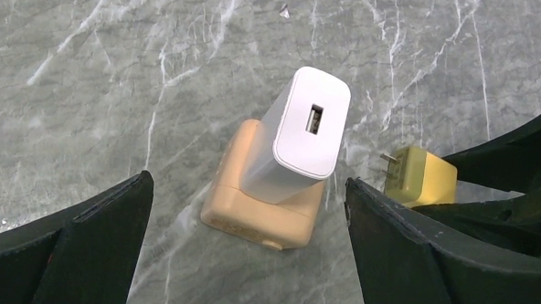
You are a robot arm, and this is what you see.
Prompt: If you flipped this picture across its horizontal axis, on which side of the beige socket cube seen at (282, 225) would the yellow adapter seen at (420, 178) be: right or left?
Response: right

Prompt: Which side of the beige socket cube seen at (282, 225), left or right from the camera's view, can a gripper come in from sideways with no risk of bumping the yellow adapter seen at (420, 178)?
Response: left

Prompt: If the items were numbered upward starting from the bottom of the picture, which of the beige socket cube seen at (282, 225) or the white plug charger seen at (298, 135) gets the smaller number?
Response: the beige socket cube

